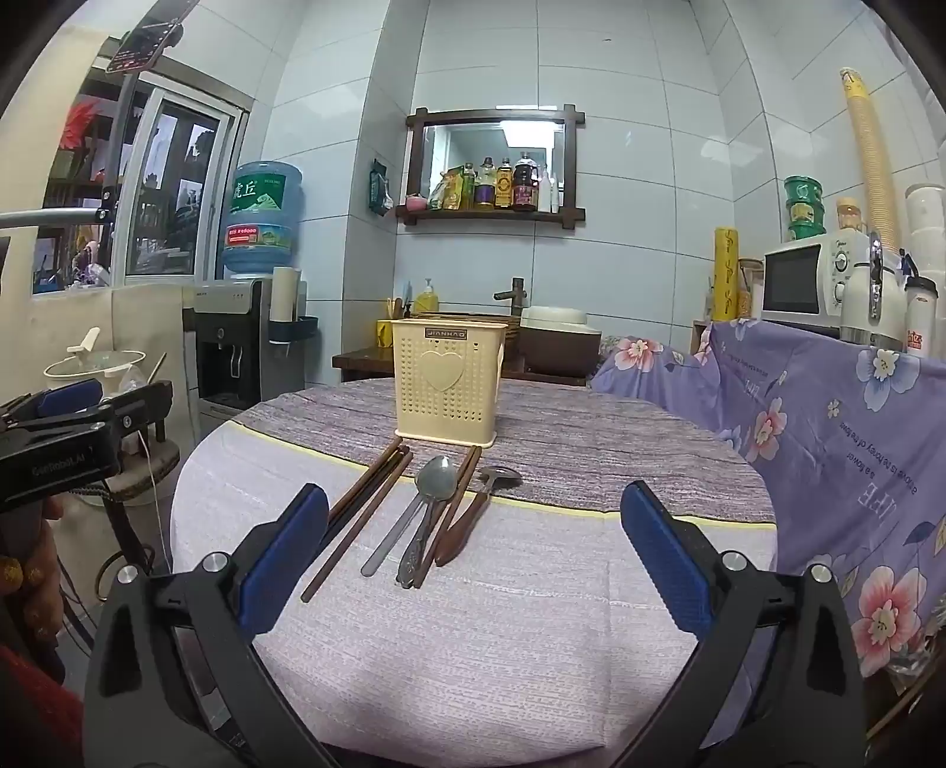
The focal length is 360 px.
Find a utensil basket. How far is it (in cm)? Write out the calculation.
Pixel: (448, 364)
Edges: (395, 379), (498, 385)
Span in pixels = √((498 − 395)² + (385 − 379)²) = 103 px
True span ≈ 13.2 cm
Distance = focal length × true span / span in pixels = 360 × 13.2 / 103 = 46.1 cm
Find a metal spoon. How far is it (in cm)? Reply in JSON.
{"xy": [425, 478], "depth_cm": 32.7}
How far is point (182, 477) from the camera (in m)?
0.290
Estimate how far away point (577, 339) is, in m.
0.927
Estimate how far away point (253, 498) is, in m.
0.285
